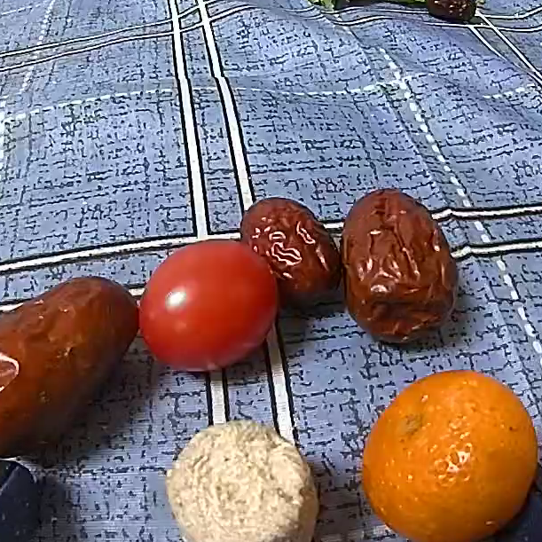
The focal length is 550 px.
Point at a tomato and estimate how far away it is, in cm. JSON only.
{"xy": [208, 305], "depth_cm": 11.4}
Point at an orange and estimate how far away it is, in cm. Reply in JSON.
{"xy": [450, 458], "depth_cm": 8.9}
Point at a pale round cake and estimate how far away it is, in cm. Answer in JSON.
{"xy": [243, 498], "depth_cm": 8.3}
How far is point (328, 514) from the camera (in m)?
0.11
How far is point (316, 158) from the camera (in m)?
0.17
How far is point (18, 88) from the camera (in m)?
0.21
